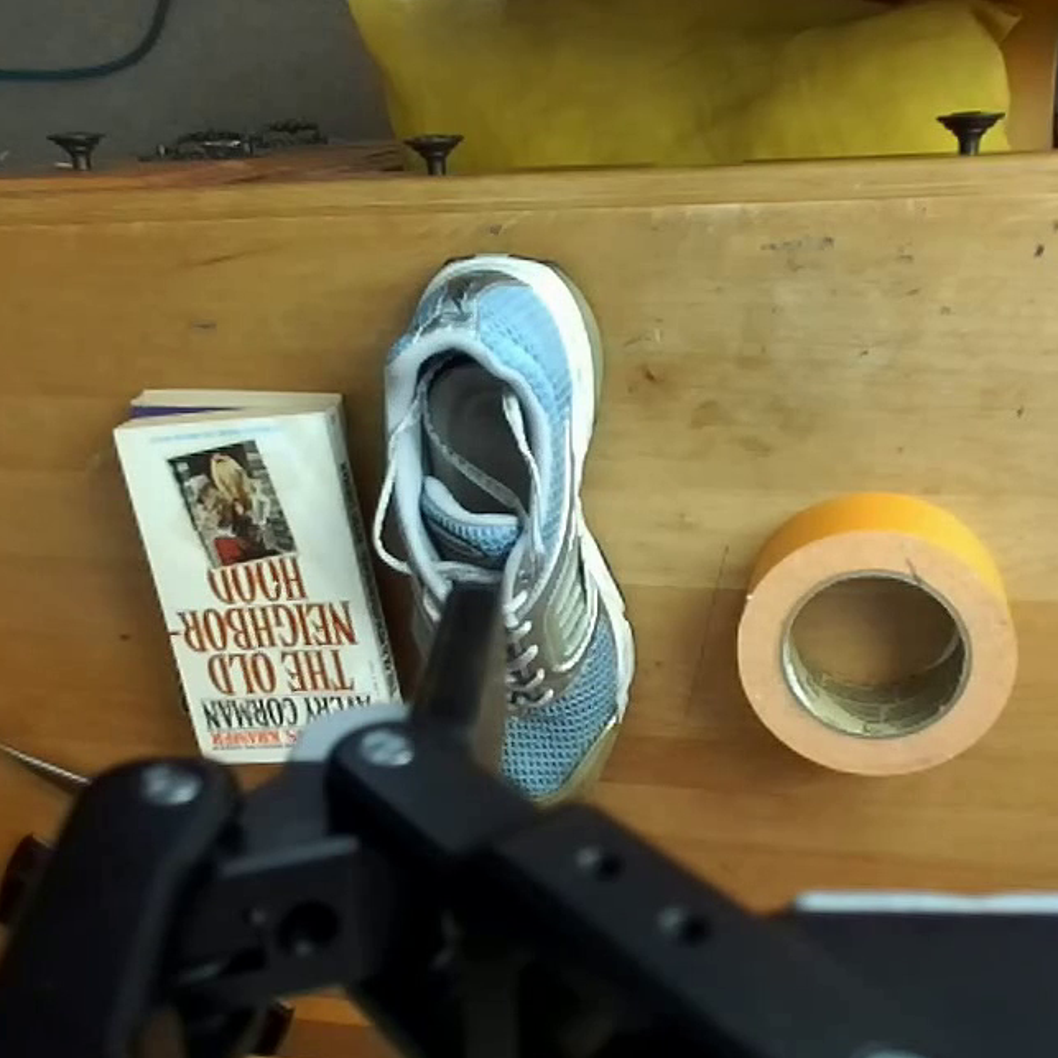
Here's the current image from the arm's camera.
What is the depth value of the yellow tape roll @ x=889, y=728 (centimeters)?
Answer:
53.5 centimeters
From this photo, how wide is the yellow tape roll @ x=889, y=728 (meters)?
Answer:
0.114 meters
